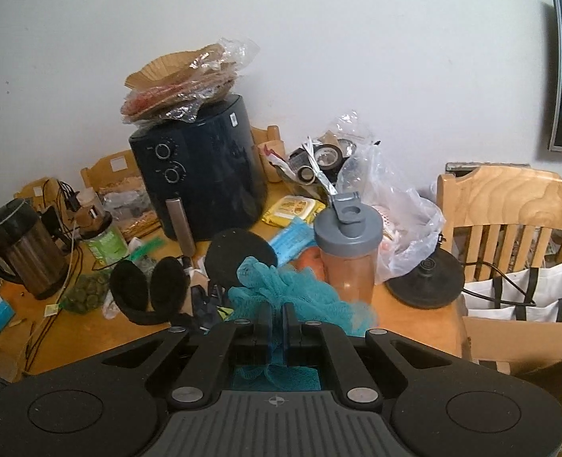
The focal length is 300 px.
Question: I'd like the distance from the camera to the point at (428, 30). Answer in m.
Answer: 0.609 m

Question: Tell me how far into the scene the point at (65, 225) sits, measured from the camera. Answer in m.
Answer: 0.797 m

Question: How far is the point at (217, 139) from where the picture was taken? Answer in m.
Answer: 0.538 m

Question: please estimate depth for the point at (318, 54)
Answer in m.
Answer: 0.708 m

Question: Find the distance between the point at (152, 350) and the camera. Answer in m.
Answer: 0.084 m

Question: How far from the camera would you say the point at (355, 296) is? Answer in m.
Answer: 0.409 m

